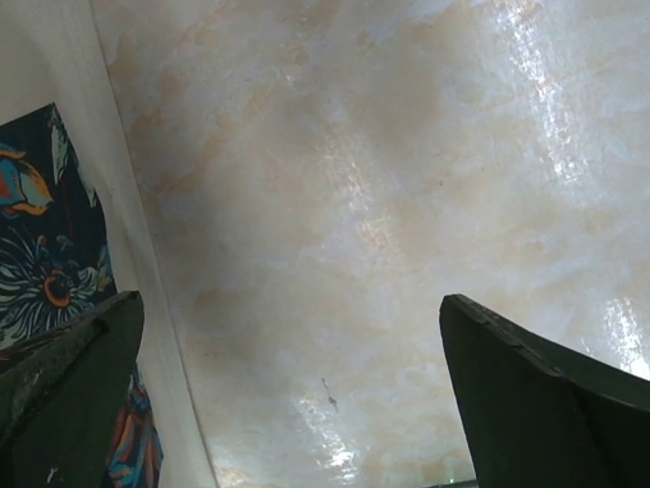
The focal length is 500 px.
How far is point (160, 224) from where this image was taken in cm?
26.6

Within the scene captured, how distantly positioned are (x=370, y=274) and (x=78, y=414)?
174 millimetres

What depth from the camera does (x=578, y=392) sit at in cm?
8.1

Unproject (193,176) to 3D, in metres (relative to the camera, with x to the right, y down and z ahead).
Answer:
(-0.066, -0.034, 0.249)

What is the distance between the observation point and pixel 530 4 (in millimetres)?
193

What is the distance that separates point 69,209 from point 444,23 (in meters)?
0.180

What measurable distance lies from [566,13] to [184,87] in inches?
6.43

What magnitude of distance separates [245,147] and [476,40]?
0.368ft

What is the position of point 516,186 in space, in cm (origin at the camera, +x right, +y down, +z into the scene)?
(8.6, -2.6, 22.7)

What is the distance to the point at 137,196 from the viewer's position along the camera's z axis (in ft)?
0.850

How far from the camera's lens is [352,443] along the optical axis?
319mm

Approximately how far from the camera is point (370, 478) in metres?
0.331

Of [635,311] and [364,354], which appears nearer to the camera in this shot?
[635,311]

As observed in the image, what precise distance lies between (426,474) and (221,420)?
135mm

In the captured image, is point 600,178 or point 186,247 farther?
point 186,247

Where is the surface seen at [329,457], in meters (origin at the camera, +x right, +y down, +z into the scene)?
(0.003, 0.138, 0.328)

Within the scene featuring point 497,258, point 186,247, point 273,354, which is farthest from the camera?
point 273,354

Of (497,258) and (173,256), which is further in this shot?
(173,256)

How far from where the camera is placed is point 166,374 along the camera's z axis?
309 millimetres

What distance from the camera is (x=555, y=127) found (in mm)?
213

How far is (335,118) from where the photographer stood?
0.226 metres

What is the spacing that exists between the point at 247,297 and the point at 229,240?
3.6 cm

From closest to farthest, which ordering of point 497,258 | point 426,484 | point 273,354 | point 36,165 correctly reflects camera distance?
point 36,165
point 497,258
point 273,354
point 426,484
